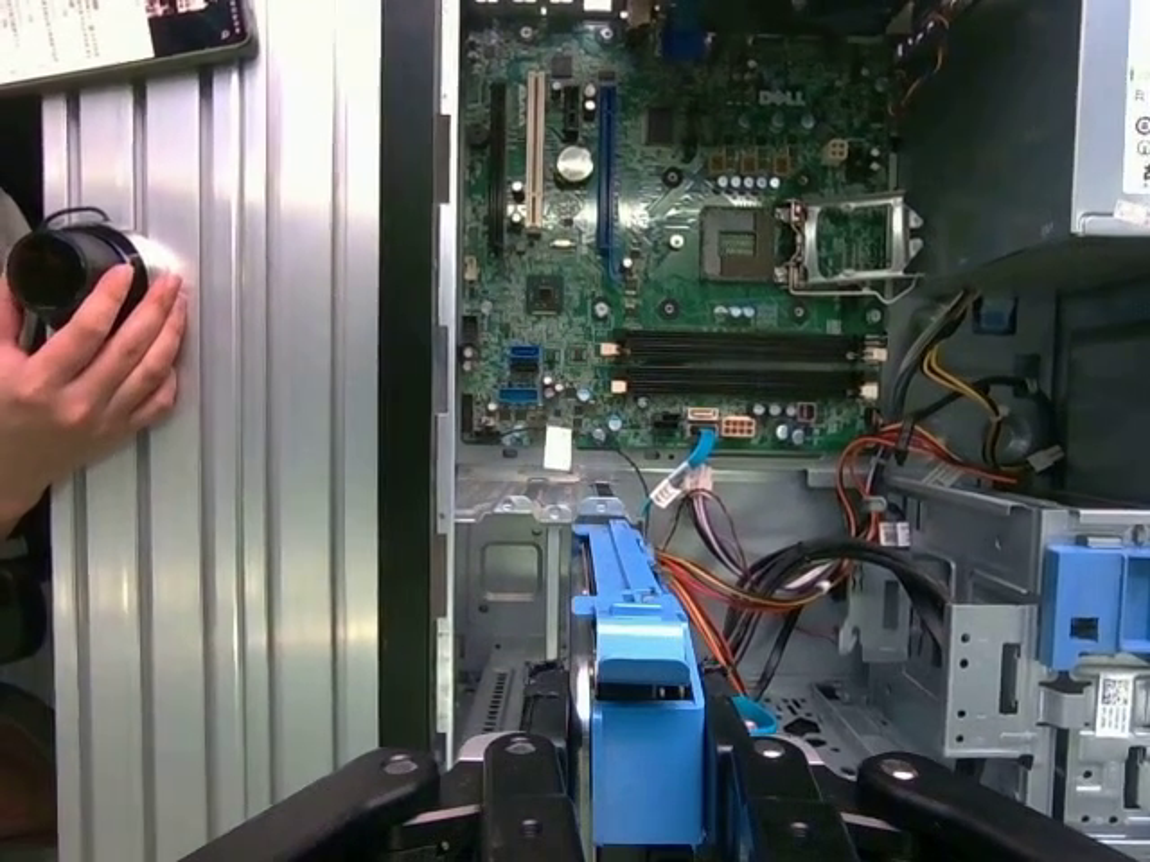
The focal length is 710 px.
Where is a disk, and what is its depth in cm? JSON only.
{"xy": [636, 710], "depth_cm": 13.4}
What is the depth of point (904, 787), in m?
0.102
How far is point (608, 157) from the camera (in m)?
0.403
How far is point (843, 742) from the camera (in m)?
0.377
